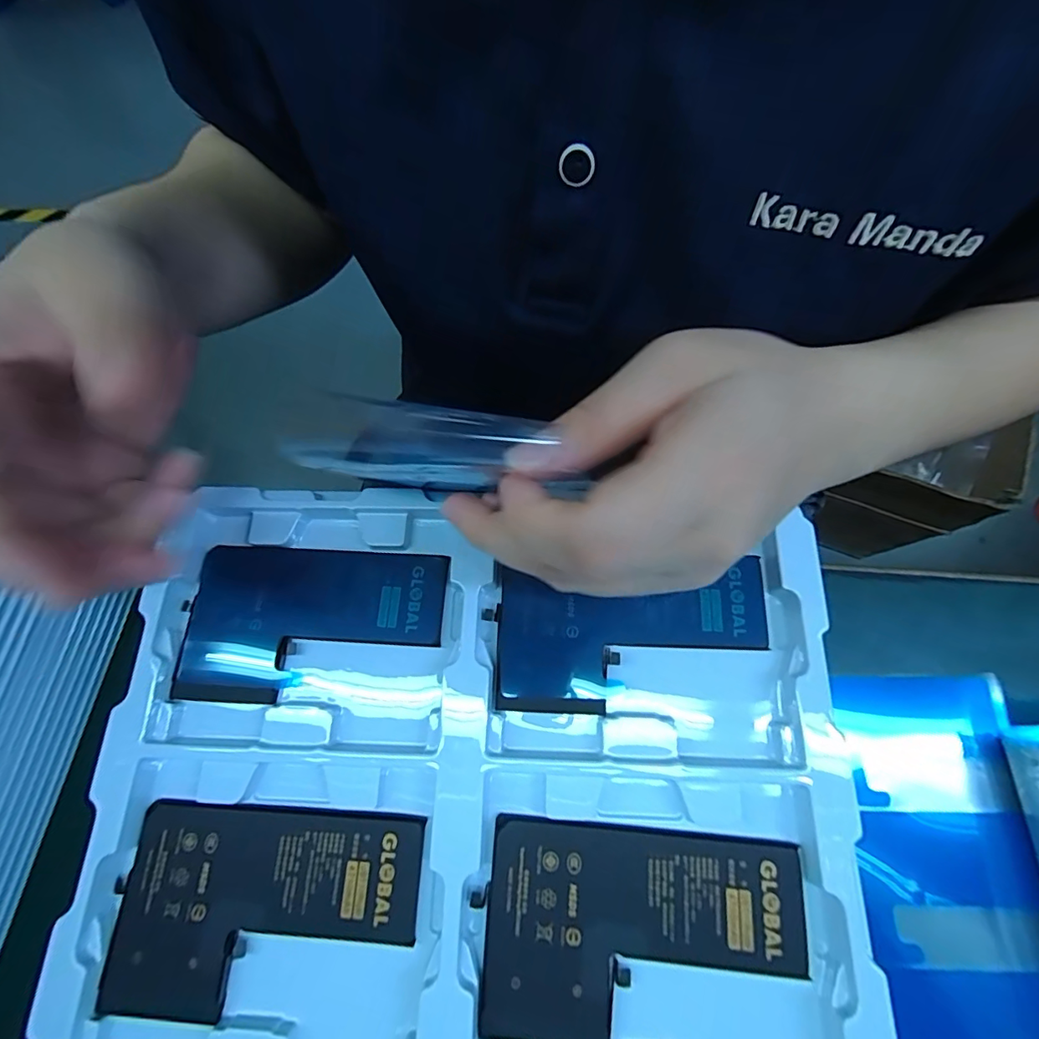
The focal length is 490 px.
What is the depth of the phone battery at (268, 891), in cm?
17.8
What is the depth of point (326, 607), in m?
0.207
